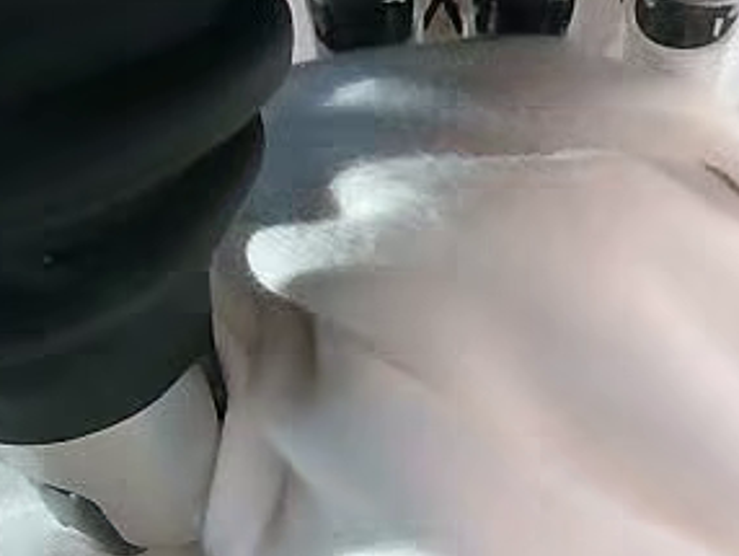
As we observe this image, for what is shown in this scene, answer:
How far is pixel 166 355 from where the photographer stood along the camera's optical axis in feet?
0.242

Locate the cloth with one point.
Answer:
(662, 471)

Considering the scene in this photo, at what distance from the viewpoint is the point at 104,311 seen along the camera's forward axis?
6.7cm

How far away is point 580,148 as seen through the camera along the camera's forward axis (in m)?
0.097

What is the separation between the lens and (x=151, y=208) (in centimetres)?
6.7

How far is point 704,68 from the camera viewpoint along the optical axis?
0.349 ft

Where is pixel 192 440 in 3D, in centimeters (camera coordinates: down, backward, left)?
(1.7, -8.3, 1.8)

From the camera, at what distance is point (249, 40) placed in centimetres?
6.3

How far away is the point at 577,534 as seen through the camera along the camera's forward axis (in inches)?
3.30

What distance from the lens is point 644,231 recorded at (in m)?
0.093

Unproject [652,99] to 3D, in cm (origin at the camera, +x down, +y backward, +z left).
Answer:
(-2.2, -10.2, -3.5)
